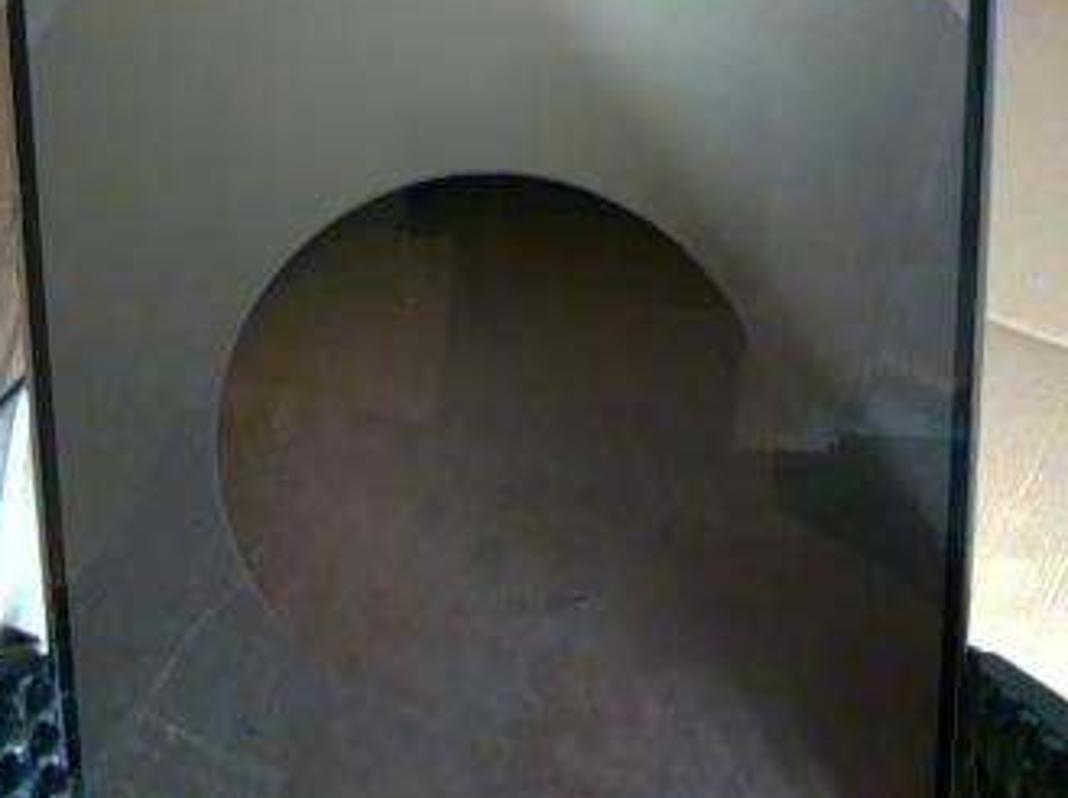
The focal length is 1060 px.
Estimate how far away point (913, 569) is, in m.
0.090
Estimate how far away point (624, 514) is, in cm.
8.9
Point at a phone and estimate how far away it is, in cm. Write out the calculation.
Location: (501, 72)
Opposite edges: (35, 360), (976, 350)
Size in the image = √((976 − 35)² + (360 − 350)²) = 941 px
Actual size ≈ 7.9 cm
Depth = focal length × actual size / size in the image = 1060 × 7.9 / 941 = 8.9 cm
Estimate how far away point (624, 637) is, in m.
0.091
